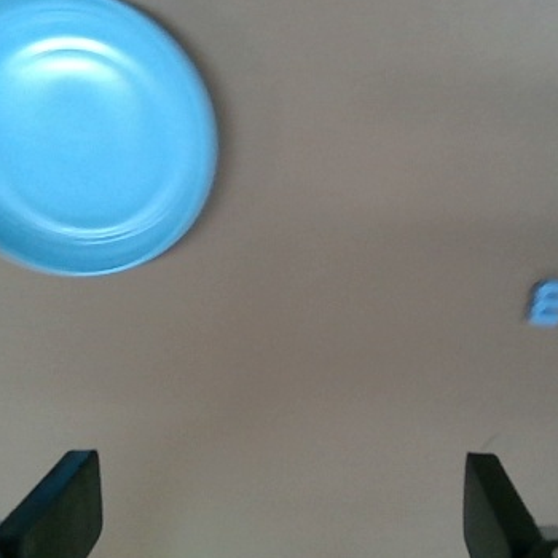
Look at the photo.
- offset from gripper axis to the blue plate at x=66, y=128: Left 6.8in, up 5.0in
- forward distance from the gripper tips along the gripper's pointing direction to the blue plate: 11.3in
